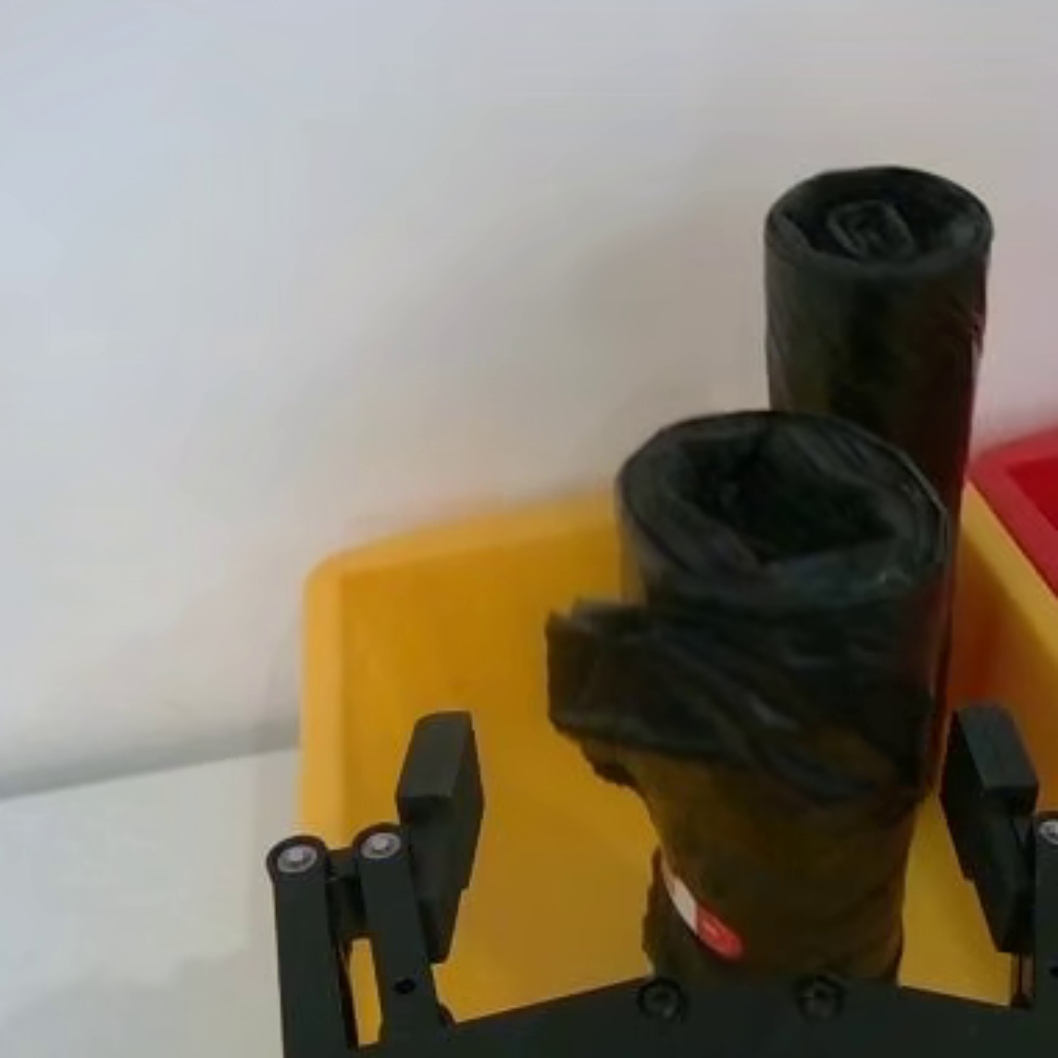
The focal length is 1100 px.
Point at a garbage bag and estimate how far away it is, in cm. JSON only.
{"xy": [876, 251], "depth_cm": 21.6}
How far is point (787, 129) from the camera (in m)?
0.283
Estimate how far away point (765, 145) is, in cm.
28.5
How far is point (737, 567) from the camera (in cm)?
13.9
